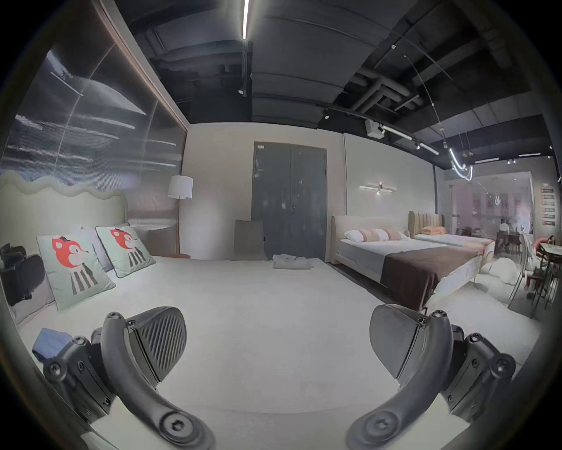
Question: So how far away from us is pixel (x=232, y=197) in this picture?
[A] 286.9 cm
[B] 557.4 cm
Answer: A

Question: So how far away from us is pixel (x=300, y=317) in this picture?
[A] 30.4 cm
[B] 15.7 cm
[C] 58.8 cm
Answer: C

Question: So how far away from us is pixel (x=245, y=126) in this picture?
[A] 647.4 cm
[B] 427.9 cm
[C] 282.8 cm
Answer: C

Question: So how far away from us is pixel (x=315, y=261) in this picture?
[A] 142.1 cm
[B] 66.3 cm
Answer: A

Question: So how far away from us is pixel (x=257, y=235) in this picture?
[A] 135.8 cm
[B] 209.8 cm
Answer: B

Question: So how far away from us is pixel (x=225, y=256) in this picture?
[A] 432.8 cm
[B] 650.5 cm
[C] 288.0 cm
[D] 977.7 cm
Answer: C

